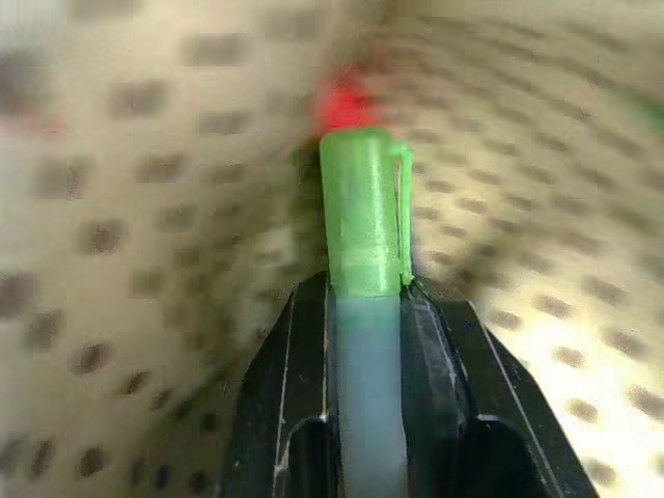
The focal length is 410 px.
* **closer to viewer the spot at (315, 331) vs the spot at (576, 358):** the spot at (315, 331)
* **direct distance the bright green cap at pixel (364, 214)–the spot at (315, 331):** 3 centimetres
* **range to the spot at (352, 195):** 9 centimetres
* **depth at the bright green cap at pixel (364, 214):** 9 centimetres
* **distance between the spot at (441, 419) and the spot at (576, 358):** 5 centimetres
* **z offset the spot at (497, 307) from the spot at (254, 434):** 5 centimetres
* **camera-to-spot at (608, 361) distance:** 9 centimetres
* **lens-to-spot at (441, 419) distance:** 6 centimetres
